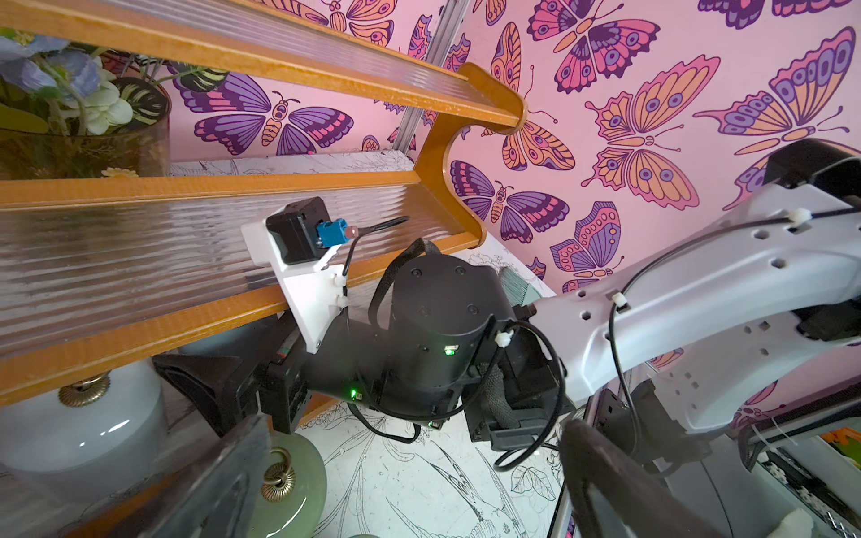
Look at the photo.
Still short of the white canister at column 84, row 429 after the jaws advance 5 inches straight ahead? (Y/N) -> N
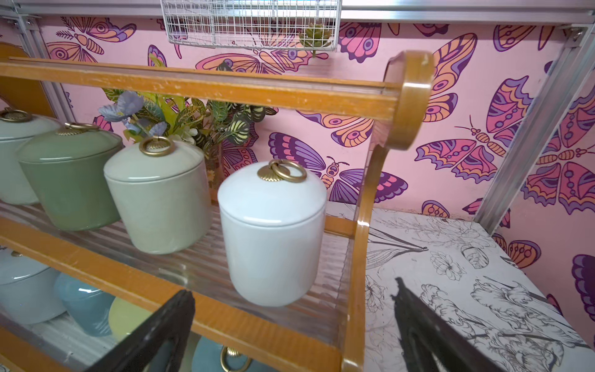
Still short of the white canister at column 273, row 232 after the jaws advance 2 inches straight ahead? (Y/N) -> N
